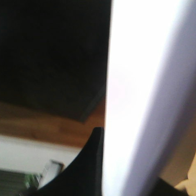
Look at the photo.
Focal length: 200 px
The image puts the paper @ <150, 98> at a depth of five centimetres.
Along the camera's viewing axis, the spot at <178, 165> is eleven centimetres out.
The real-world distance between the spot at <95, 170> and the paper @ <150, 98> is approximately four centimetres.
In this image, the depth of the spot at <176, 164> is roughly ten centimetres.
